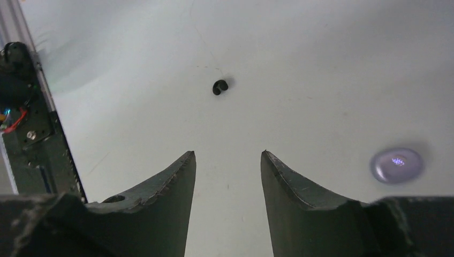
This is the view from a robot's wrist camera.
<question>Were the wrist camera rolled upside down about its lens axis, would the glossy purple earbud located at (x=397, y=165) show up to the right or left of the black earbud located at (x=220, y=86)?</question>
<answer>Left.</answer>
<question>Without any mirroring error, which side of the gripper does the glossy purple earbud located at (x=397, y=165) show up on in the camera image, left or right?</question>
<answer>Right.</answer>
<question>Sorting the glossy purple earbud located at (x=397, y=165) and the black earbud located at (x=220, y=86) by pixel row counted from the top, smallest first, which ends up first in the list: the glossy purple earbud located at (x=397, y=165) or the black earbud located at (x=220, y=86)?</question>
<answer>The black earbud.</answer>
